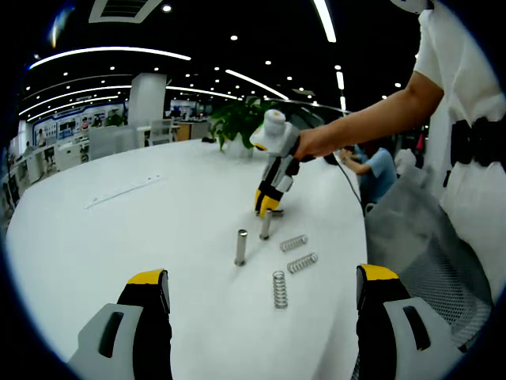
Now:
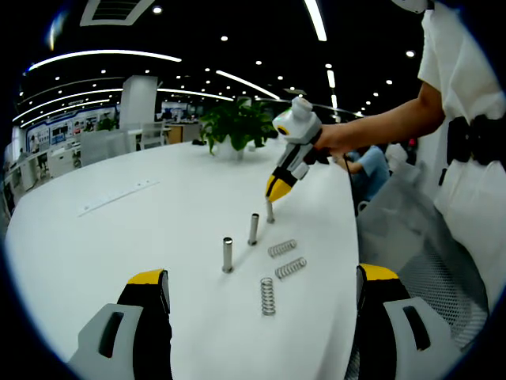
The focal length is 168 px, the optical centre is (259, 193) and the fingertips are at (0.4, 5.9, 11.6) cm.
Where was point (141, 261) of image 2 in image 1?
[148, 260]
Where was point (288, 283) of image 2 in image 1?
[300, 277]
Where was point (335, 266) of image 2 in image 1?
[345, 262]
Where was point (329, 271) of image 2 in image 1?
[339, 267]
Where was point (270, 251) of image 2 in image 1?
[282, 246]
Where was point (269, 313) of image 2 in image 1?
[281, 306]
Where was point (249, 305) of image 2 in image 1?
[261, 298]
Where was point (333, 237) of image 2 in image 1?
[342, 234]
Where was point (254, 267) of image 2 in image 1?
[267, 261]
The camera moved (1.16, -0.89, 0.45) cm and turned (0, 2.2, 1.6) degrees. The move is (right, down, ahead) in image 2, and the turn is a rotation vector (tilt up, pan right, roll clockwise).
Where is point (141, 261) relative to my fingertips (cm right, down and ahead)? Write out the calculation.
Match in image 1: (148, 260)
Lens distortion: too large to triangulate
Estimated depth ≈ 19.7 cm
Right of the camera ≈ -18.4 cm
Down from the camera ≈ 10.6 cm
Offset = (right, down, depth) − fingertips = (-18.4, 10.6, 19.7) − (0.4, 5.9, 11.6) = (-18.8, 4.7, 8.1) cm
Is that point where the fingertips would close? no
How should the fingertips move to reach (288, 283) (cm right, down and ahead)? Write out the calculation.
Match in image 1: (300, 277)
Lens distortion: too large to triangulate
Estimated depth ≈ 21.3 cm
Right of the camera ≈ 4.2 cm
Down from the camera ≈ 12.8 cm
Offset = (right, down, depth) − fingertips = (4.2, 12.8, 21.3) − (0.4, 5.9, 11.6) = (3.8, 6.9, 9.7) cm
Is that point where the fingertips would close? no
